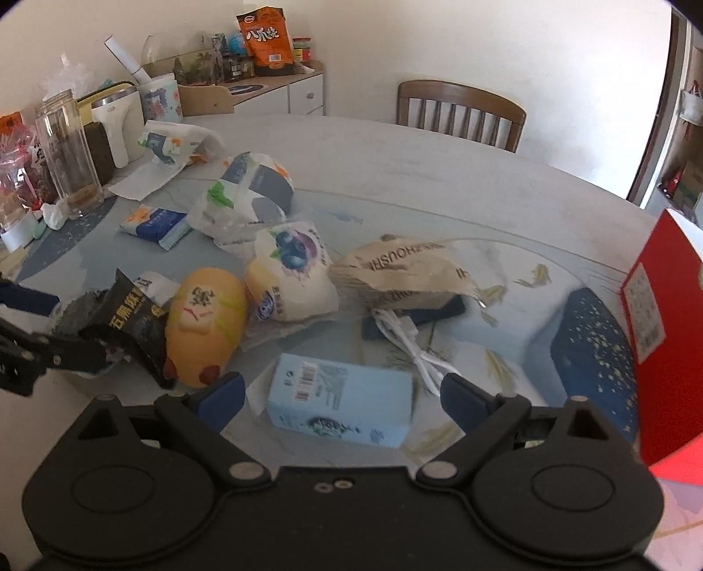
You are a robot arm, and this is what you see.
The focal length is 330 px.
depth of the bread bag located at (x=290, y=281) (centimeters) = 19.8
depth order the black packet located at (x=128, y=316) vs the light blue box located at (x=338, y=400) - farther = black packet
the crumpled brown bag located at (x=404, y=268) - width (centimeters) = 4.5
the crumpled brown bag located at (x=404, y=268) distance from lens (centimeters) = 18.0
